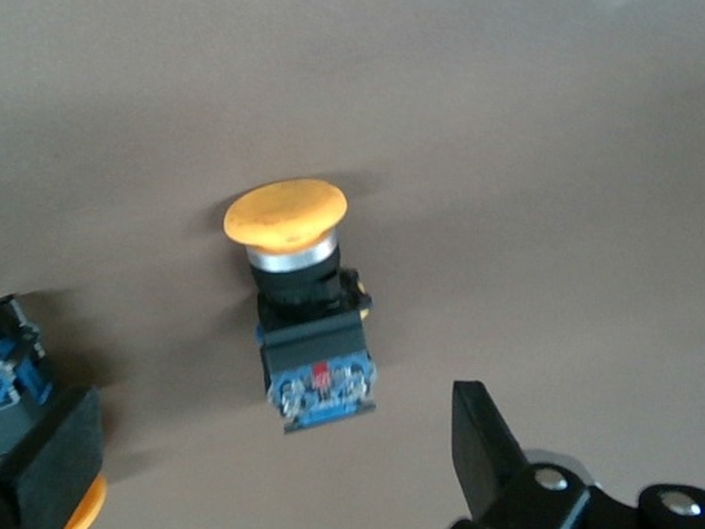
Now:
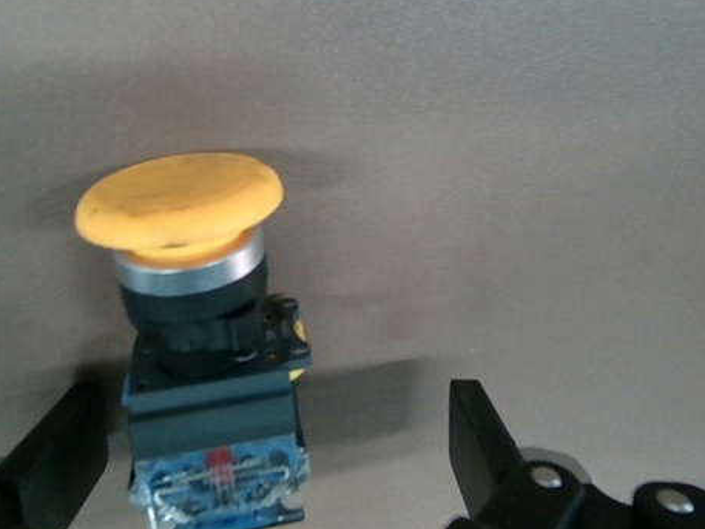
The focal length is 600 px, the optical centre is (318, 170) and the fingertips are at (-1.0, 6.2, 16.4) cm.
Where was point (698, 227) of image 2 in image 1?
[629, 196]
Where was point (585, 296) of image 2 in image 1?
[553, 251]
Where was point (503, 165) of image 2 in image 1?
[486, 169]
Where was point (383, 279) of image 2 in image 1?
[412, 251]
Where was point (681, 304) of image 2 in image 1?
[623, 251]
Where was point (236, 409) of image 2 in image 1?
[329, 337]
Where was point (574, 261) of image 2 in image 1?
[542, 228]
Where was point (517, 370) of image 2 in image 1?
[510, 306]
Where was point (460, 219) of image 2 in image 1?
[460, 207]
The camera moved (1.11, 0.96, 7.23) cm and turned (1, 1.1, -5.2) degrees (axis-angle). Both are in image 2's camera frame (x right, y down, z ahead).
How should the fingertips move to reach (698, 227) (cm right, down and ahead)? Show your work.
In image 1: (629, 196)
Lens distortion: small
With the camera's turn undone = (629, 196) rotated by (-1, -1.1, 5.2) degrees = (611, 234)
Shift in x = 611 − 698 = -87 px
Pixels from centre = 611 − 318 = 293 px
Depth = (focal length × move right − pixels from centre × move ahead) / shift = (600 × 1.11 − 293 × 7.23) / (-87) = (666 − 2118.39) / (-87) = -1452.39 / (-87) = 16.7 cm
Right of the camera = (x − centre x) × depth / focal length = (698 − 318) × 16.7 / 600 = 10.6 cm
Down from the camera = (y − centre y) × depth / focal length = (227 − 170) × 16.7 / 600 = 1.6 cm
From the fingertips = (right, down, depth) − fingertips = (10.6, 1.6, 16.7) − (-1.0, 6.2, 16.4) = (11.6, -4.6, 0.3) cm
Between the fingers? no
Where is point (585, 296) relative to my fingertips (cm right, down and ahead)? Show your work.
In image 1: (553, 251)
Lens distortion: small
With the camera's turn undone = (553, 251) rotated by (-1, -1.1, 5.2) degrees = (532, 281)
Shift in x = 532 − 585 = -53 px
Pixels from centre = 532 − 318 = 214 px
Depth = (focal length × move right − pixels from centre × move ahead) / shift = (600 × 1.11 − 214 × 7.23) / (-53) = (666 − 1547.22) / (-53) = -881.22 / (-53) = 16.6 cm
Right of the camera = (x − centre x) × depth / focal length = (585 − 318) × 16.6 / 600 = 7.4 cm
Down from the camera = (y − centre y) × depth / focal length = (296 − 170) × 16.6 / 600 = 3.5 cm
From the fingertips = (right, down, depth) − fingertips = (7.4, 3.5, 16.6) − (-1.0, 6.2, 16.4) = (8.4, -2.7, 0.2) cm
Between the fingers? no
